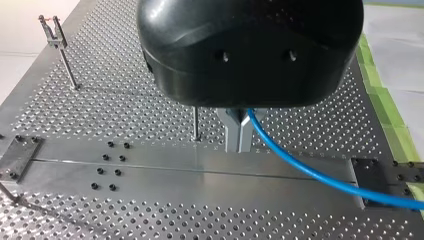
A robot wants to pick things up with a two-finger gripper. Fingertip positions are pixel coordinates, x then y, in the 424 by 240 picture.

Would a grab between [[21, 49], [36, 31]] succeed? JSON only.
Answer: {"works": false, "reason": "slips"}

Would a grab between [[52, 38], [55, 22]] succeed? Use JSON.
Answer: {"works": true}

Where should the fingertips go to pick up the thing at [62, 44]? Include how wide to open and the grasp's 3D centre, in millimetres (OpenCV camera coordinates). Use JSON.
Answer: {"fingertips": [[33, 35], [72, 25]], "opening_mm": 70, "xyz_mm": [-301, -179, 571]}

